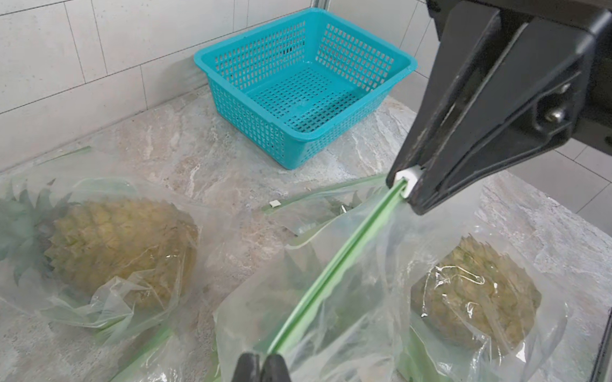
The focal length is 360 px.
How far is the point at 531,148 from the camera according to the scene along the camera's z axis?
0.171 meters

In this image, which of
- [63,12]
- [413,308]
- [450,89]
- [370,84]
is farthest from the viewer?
[370,84]

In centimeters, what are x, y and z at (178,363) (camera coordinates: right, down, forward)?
(-13.7, 16.9, 38.1)

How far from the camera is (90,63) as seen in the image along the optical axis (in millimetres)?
500

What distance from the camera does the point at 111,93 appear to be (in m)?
0.554

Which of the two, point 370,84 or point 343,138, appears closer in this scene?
point 343,138

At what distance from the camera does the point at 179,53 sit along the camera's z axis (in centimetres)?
61.1

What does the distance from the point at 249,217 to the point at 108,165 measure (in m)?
0.221

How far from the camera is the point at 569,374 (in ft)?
1.575

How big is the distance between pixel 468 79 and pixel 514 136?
0.102 feet

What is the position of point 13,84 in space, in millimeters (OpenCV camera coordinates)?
(-396, -135, 436)

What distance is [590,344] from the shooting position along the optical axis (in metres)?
0.512

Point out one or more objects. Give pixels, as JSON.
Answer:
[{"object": "green strip", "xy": [334, 265]}, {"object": "basket", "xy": [244, 115]}]

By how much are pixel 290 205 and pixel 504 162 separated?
386 mm

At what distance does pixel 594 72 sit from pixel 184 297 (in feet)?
1.333

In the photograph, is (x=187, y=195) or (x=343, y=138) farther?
(x=343, y=138)

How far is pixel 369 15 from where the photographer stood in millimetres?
779

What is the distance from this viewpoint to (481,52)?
16.1 centimetres
